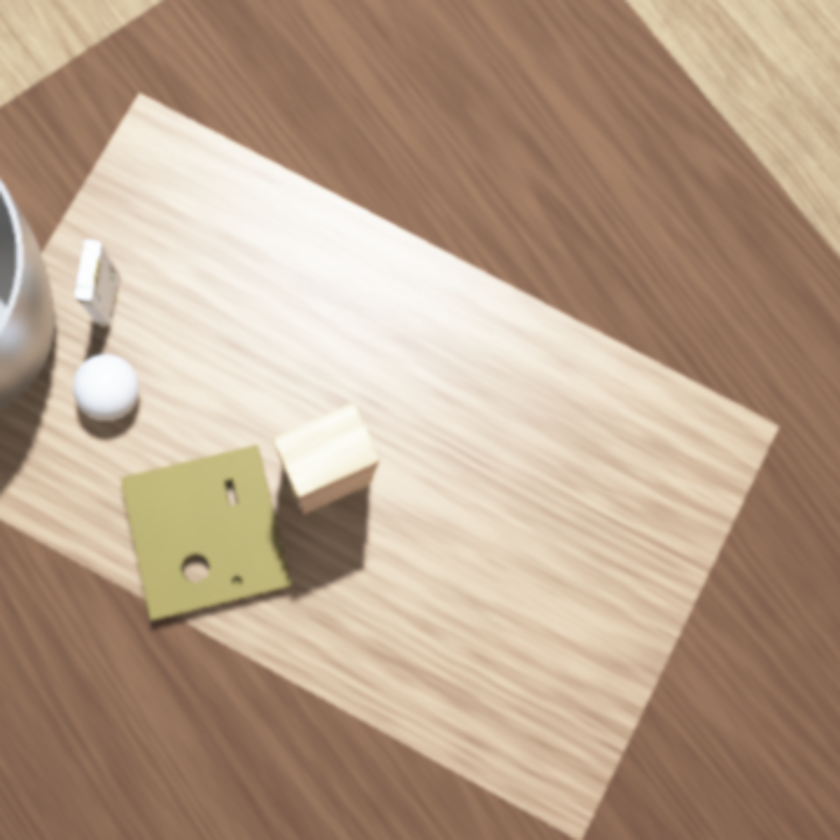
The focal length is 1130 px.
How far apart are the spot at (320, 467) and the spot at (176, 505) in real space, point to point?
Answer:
about 14.7cm
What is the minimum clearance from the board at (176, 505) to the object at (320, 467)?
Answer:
about 1.2cm
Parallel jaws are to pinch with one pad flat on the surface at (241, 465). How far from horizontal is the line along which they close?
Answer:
about 89 deg
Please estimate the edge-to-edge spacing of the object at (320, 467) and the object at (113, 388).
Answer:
about 10.3cm
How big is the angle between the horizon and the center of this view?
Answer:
about 80 deg
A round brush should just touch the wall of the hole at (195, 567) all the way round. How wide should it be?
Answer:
about 1.8cm
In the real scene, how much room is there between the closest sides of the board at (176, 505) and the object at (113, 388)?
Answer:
about 3.8cm
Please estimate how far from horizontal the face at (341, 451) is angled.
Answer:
about 0 deg
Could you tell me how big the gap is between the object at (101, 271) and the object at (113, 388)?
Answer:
about 2.5cm
